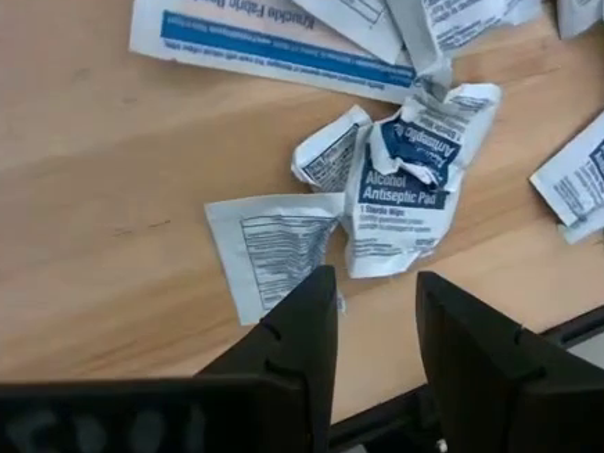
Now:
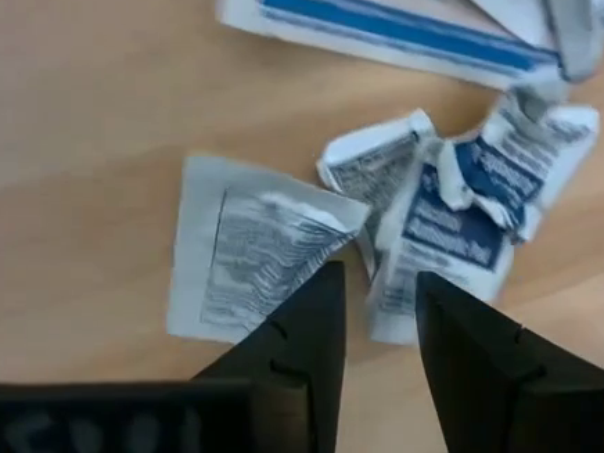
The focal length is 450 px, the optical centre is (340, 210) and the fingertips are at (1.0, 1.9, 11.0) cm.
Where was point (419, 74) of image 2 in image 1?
[301, 87]
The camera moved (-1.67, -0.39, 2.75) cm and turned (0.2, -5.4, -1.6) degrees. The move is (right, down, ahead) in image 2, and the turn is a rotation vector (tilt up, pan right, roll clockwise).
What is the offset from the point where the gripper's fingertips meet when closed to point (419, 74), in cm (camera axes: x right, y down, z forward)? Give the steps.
Match in image 1: (301, 87)
Lens distortion: small
Corrected for the turn = (301, 87) rotated by (-0.2, 5.4, 1.6) degrees = (347, 89)
Shift in x = 347 - 419 = -72 px
Pixels from centre = 347 - 340 = 7 px
Depth = (focal length * move right - pixels from centre * move ahead) / shift = (450 * (-1.67) - 7 * 2.75) / (-72) = (-751.5 - 19.25) / (-72) = -770.75 / (-72) = 10.7 cm
Right of the camera = (x - centre x) * depth / focal length = (419 - 340) * 10.7 / 450 = 1.9 cm
Down from the camera = (y - centre y) * depth / focal length = (74 - 210) * 10.7 / 450 = -3.2 cm
From the fingertips = (right, down, depth) - fingertips = (1.9, -3.2, 10.7) - (1.0, 1.9, 11.0) = (0.9, -5.1, -0.3) cm
Between the fingers? no
